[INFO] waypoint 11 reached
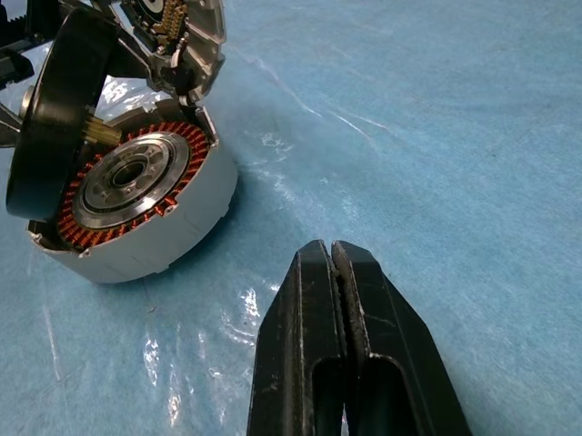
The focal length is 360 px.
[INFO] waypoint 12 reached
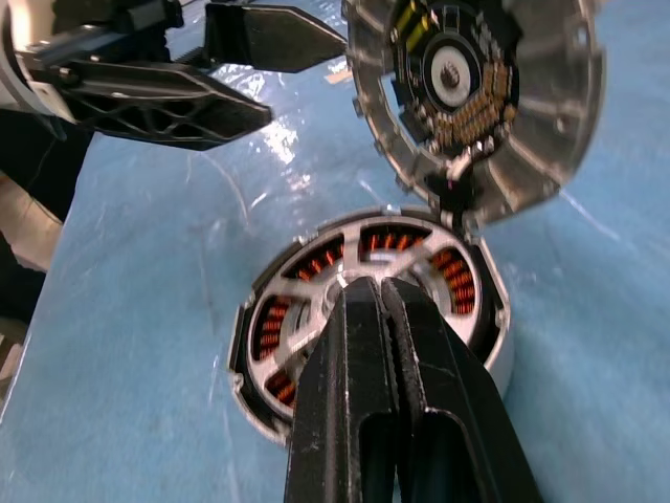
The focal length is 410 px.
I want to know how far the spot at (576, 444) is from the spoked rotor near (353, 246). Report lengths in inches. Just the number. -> 3.5
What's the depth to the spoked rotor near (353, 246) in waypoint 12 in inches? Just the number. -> 5.9
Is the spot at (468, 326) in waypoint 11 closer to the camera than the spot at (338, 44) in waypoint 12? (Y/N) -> Y
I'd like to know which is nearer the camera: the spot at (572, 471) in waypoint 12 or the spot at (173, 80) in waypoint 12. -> spot at (572, 471) in waypoint 12
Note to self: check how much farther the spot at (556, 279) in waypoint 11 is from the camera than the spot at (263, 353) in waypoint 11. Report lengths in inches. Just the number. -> 1.7
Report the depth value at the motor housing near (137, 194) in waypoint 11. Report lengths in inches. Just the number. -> 5.8
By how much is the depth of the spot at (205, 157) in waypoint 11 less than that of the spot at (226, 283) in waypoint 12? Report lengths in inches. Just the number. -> 2.5
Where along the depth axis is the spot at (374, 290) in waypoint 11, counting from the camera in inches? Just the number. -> 2.8
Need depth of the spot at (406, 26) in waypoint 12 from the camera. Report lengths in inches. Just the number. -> 4.8
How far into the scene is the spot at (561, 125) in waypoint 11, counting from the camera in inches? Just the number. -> 5.5
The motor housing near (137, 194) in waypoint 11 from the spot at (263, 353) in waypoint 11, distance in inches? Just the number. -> 4.2
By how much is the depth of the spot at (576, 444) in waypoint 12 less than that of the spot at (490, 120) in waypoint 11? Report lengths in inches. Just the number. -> 1.8
